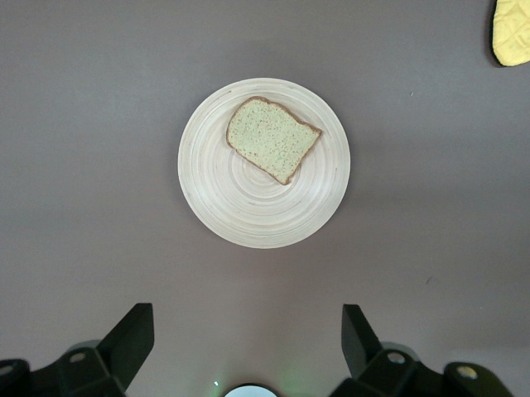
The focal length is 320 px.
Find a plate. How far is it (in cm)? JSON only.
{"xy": [257, 212], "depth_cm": 60.5}
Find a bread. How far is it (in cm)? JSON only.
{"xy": [266, 134], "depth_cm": 54.8}
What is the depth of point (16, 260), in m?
0.65
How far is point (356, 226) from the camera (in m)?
0.64
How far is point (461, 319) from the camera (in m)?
0.69
